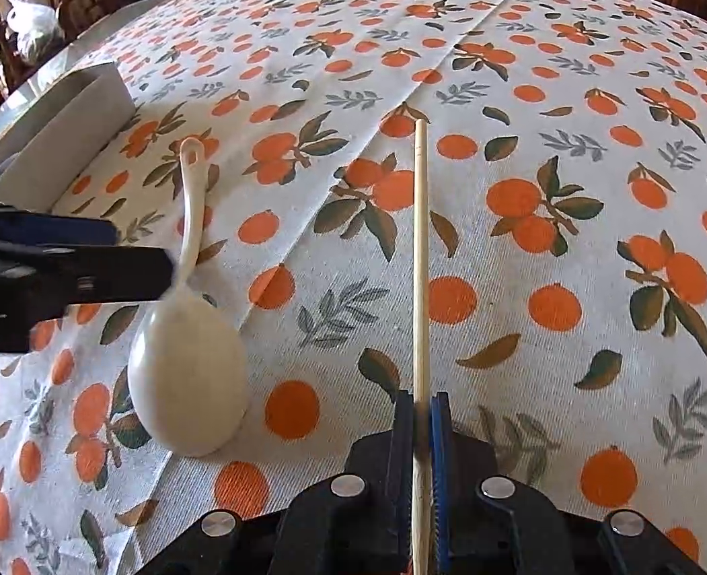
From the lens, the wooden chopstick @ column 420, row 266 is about 0.152 metres away.
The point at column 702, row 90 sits 0.219 metres from the camera.
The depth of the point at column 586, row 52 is 0.256 metres.
